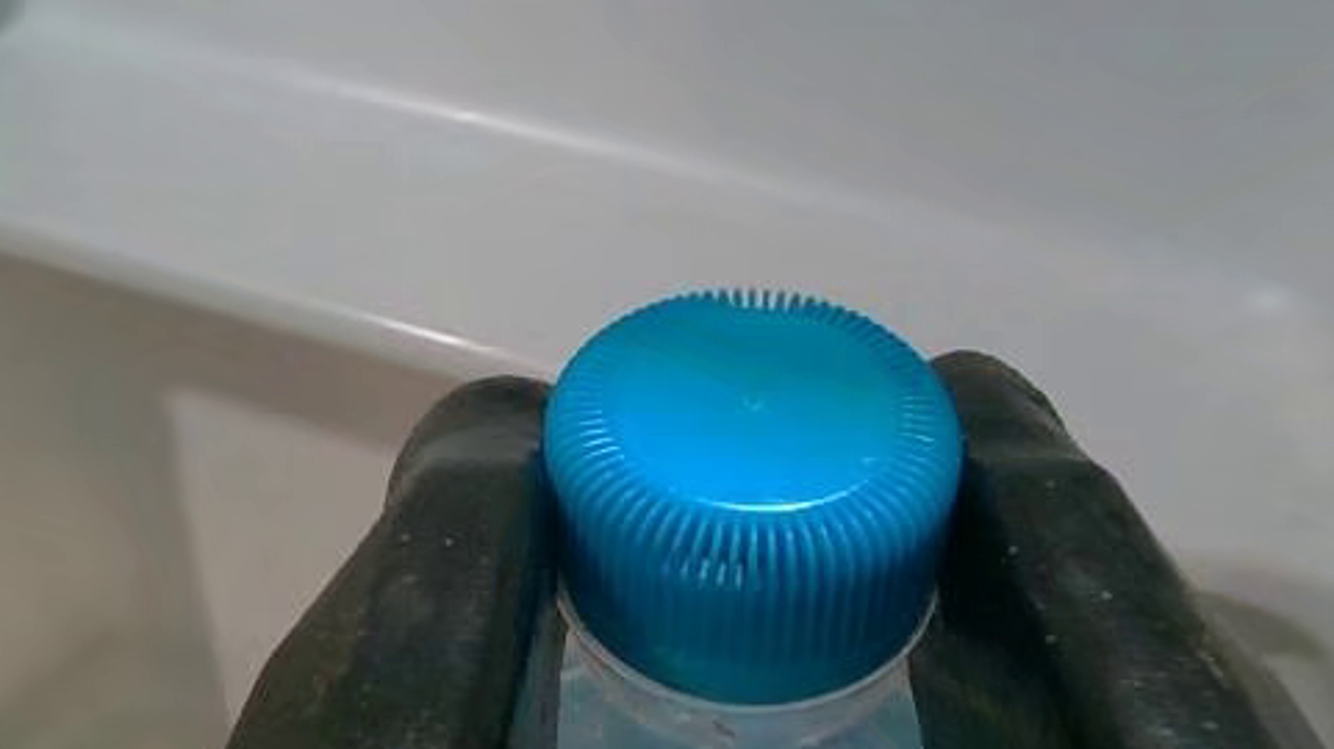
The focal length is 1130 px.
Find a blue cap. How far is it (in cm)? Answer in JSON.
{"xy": [752, 450], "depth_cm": 7.7}
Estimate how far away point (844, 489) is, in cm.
7.4
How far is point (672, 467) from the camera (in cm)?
7.6
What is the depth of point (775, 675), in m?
0.08
